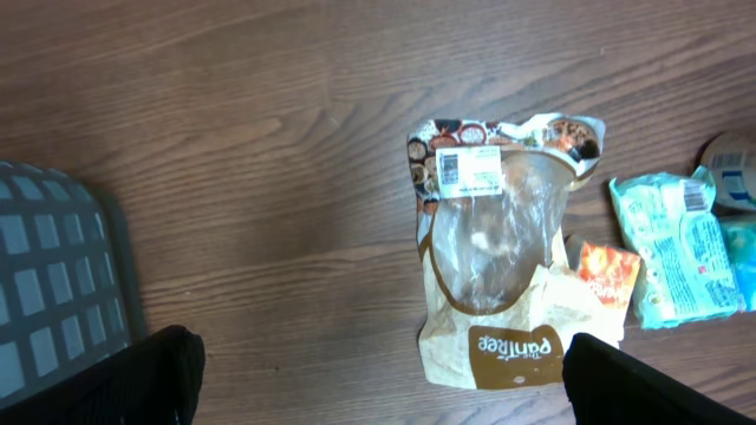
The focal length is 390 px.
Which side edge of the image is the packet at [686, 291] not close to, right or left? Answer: left
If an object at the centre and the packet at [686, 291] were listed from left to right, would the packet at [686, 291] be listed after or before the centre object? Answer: after
